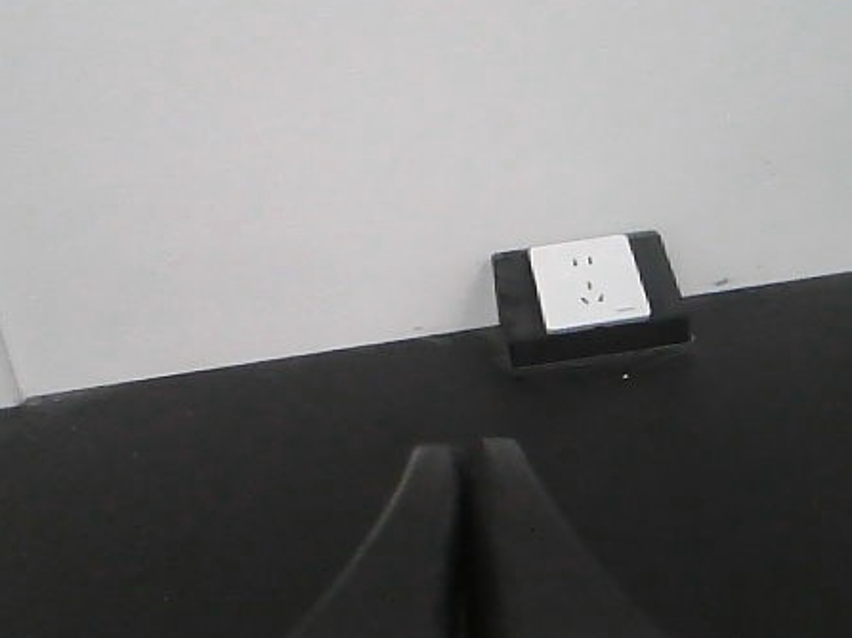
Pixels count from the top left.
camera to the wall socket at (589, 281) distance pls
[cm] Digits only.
76.8

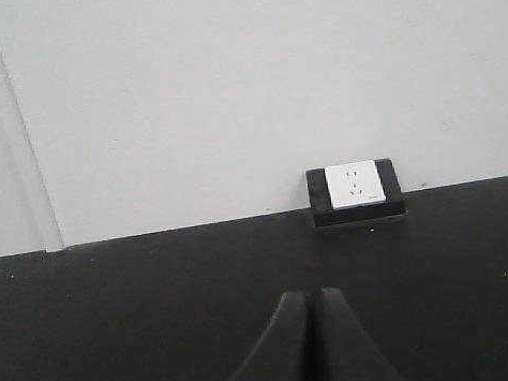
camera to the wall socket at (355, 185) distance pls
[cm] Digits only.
84.4

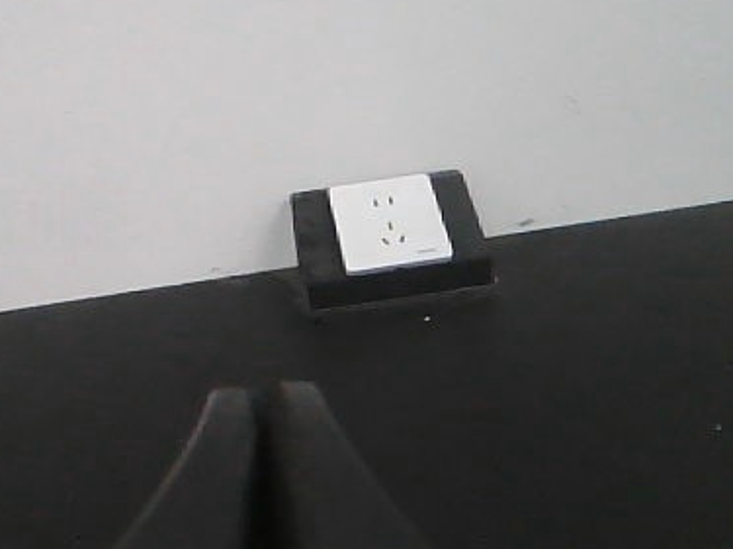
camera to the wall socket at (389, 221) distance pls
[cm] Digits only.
76.6

